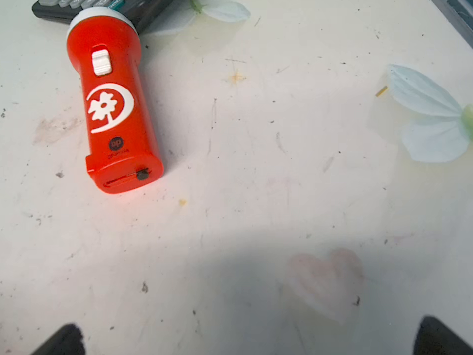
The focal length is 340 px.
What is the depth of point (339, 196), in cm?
18.9
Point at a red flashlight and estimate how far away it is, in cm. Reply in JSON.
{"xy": [124, 163], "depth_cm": 17.6}
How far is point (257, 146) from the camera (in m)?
0.21
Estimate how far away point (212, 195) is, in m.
0.19
